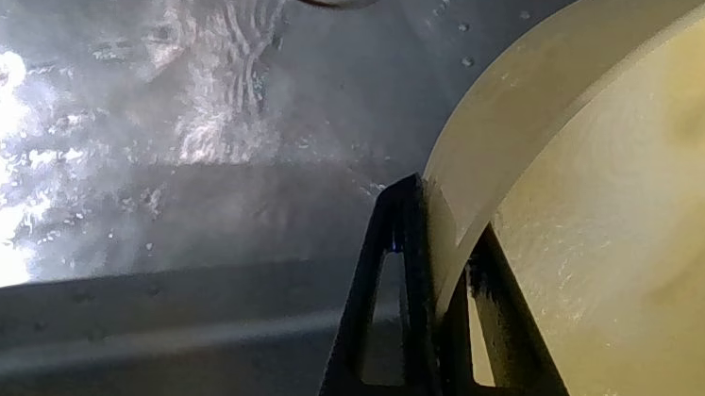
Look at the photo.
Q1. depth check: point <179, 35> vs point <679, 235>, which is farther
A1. It would be point <179, 35>.

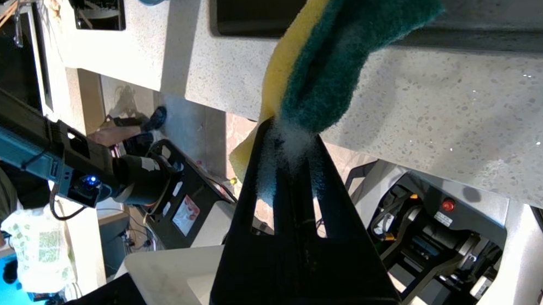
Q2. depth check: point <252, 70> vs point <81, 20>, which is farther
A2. It would be point <81, 20>.

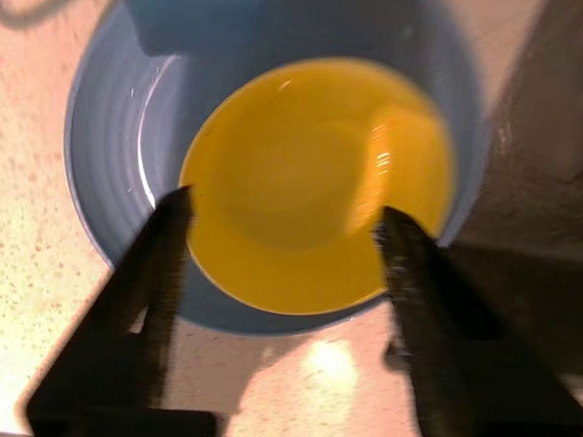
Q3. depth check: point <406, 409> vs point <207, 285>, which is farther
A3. It would be point <406, 409>.

